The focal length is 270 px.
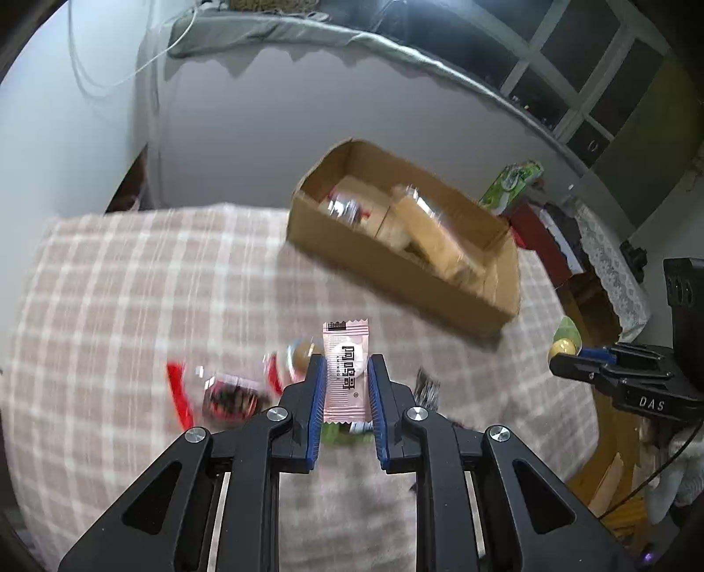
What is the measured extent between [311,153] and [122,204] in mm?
528

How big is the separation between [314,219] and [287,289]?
0.226 ft

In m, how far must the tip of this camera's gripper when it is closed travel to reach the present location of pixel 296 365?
0.086

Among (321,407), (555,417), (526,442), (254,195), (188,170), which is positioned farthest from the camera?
(254,195)

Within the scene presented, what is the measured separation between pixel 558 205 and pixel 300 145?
116.7 cm

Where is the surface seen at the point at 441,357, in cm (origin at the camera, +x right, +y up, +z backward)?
(9.7, -6.6, -26.0)

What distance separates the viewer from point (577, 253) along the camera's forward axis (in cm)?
80.1

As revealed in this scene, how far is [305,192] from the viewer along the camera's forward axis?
251 mm

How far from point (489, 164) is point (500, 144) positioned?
0.087 m

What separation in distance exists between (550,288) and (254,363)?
500mm

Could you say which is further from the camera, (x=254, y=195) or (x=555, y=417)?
(x=254, y=195)

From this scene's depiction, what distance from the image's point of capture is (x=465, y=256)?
22.9 cm

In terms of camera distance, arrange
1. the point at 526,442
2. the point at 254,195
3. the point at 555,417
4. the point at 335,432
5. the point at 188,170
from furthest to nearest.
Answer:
the point at 254,195 → the point at 188,170 → the point at 555,417 → the point at 526,442 → the point at 335,432

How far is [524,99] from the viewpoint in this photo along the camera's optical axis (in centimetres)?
112.6

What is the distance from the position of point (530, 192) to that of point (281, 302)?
3.074 feet

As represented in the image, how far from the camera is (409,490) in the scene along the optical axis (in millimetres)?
179

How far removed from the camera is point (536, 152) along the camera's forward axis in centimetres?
69.3

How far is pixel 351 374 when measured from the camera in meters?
0.119

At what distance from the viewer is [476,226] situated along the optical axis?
1.141 ft

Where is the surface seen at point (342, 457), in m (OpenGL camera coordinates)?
(-0.003, -0.128, -0.182)

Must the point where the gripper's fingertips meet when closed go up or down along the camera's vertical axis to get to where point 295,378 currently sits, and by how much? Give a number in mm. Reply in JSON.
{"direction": "down", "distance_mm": 33}

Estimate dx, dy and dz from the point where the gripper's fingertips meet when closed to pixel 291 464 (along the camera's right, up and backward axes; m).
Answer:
(-0.015, -0.014, 0.066)

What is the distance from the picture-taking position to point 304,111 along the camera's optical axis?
1.763 ft

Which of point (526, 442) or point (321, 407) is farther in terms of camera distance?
point (526, 442)

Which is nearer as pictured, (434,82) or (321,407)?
(321,407)

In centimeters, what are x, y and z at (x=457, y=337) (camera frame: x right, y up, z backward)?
(12.2, -5.0, -28.0)

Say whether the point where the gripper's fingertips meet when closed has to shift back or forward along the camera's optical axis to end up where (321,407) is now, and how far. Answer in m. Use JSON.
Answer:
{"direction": "back", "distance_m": 0.039}
